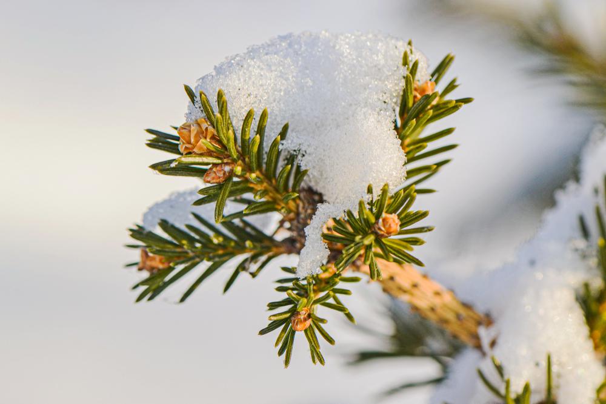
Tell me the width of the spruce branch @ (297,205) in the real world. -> 8.5 centimeters.
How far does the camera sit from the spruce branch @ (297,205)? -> 19.0 centimeters.
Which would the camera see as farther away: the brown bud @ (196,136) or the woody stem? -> The woody stem.
